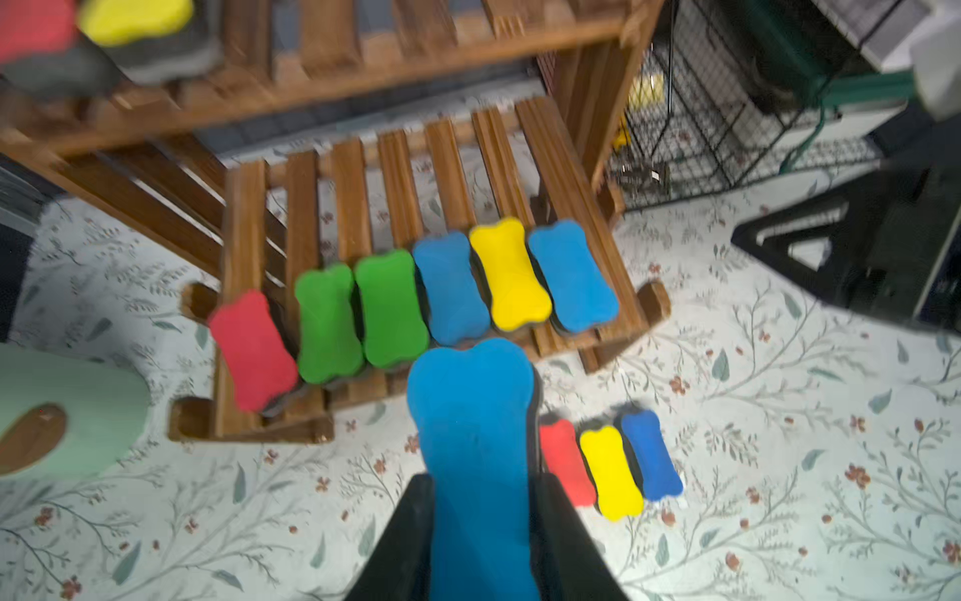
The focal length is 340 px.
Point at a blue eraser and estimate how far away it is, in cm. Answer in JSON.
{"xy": [585, 299], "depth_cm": 20.9}
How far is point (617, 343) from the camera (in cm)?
28.3
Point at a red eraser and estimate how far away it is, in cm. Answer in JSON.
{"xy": [262, 366], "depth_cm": 20.0}
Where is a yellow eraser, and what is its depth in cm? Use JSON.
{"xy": [522, 305], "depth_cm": 20.8}
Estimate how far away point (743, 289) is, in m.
0.377
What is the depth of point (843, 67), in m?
0.303
